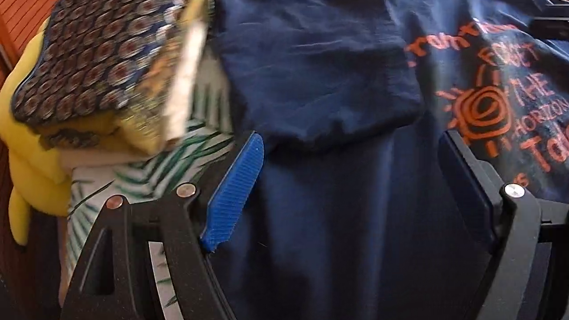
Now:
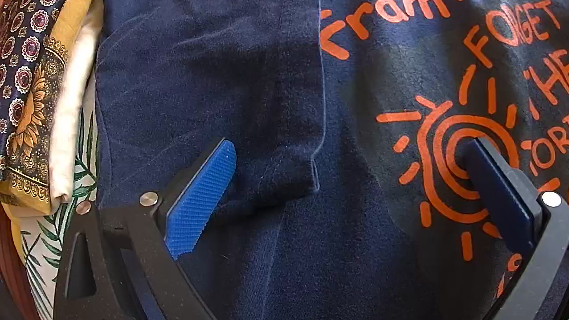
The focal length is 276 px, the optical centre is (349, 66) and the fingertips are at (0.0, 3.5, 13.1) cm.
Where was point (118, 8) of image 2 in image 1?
[233, 12]
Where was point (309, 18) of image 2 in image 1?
[393, 40]
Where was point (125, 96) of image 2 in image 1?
[256, 71]
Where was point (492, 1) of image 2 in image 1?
[494, 41]
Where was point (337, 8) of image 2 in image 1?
[404, 38]
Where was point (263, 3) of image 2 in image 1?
[358, 29]
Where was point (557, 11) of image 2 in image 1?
[537, 50]
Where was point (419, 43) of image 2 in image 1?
[452, 61]
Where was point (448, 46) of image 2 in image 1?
[468, 63]
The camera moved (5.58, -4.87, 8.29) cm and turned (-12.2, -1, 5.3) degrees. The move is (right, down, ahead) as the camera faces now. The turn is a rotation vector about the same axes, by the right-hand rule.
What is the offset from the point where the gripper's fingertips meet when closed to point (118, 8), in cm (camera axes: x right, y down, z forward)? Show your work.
Match in image 1: (233, 12)
Lens distortion: too large to triangulate
Depth by eye ≈ 14.8 cm
Right of the camera ≈ -17.2 cm
Down from the camera ≈ -4.3 cm
Offset = (right, down, depth) − fingertips = (-17.2, -4.3, 14.8) − (0.0, 3.5, 13.1) = (-17.2, -7.8, 1.7) cm
If I closed now, would that point be between the fingertips? no
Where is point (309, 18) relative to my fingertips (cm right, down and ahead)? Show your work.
Match in image 1: (393, 40)
Lens distortion: small
Without the rotation = (393, 40) rotated by (12.2, 1, -5.3) degrees = (395, -26)
Parallax in x = 395 − 309 = 86 px
Pixels from centre = 395 − 349 = 46 px
Depth = (focal length × move right − pixels from centre × move ahead) / parallax = (276 × 5.58 − 46 × 8.29) / 86 = (1540.08 − 381.34) / 86 = 1158.74 / 86 = 13.5 cm
Right of the camera = (x − centre x) × depth / focal length = (309 − 349) × 13.5 / 276 = -2.0 cm
Down from the camera = (y − centre y) × depth / focal length = (18 − 66) × 13.5 / 276 = -2.3 cm
Offset = (right, down, depth) − fingertips = (-2.0, -2.3, 13.5) − (0.0, 3.5, 13.1) = (-2.0, -5.8, 0.4) cm
If I closed now, would that point be between the fingertips? no
